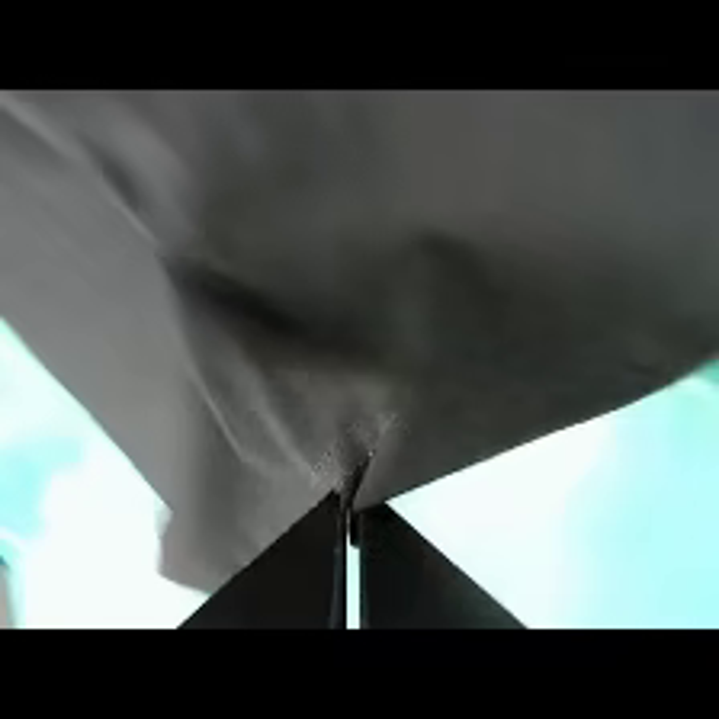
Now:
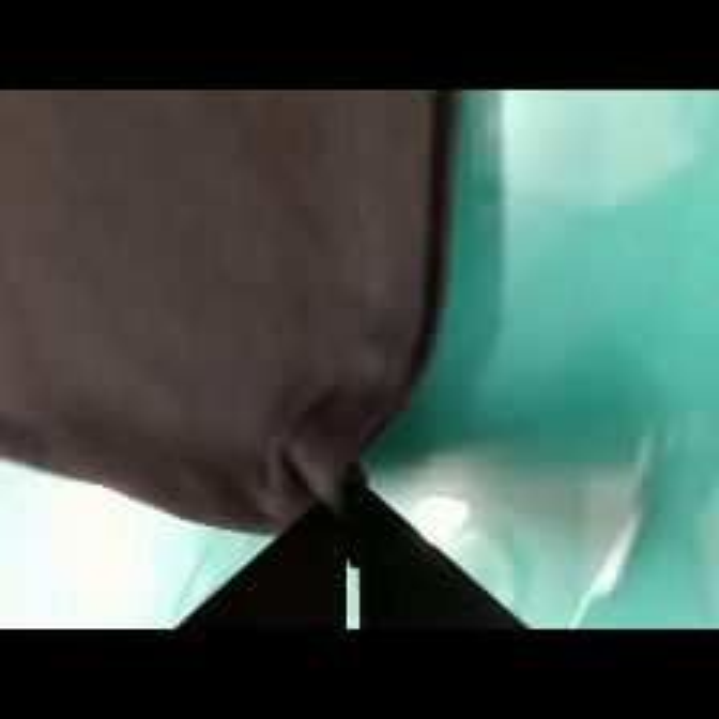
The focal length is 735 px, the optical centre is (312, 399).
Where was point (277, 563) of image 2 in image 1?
on the gripper
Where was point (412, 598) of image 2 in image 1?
on the gripper
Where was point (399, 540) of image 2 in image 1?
on the gripper
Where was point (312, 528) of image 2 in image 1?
on the gripper
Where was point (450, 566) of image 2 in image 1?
on the gripper
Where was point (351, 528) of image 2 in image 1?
on the gripper
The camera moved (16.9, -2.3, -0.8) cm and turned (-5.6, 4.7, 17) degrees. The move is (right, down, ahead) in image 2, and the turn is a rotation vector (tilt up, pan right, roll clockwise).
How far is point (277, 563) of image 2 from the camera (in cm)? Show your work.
Match in image 1: it moves with the camera, so can't triangulate
Estimated depth ≈ 12.4 cm
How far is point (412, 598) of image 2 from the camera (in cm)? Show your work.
Match in image 1: it moves with the camera, so can't triangulate
Estimated depth ≈ 11.4 cm
